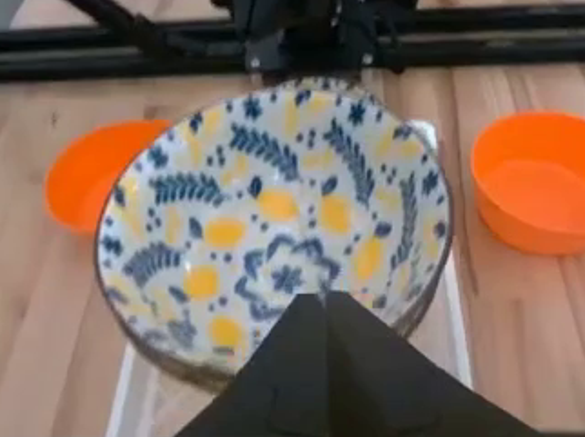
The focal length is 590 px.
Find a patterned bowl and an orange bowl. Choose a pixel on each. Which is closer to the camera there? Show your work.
Patterned bowl: at (280, 202), depth ≈ 24.6 cm
Orange bowl: at (558, 176), depth ≈ 46.7 cm
Compare the depths: 24.6 < 46.7
Answer: patterned bowl
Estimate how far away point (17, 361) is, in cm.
41.3
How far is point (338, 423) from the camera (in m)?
0.085
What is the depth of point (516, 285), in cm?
41.5
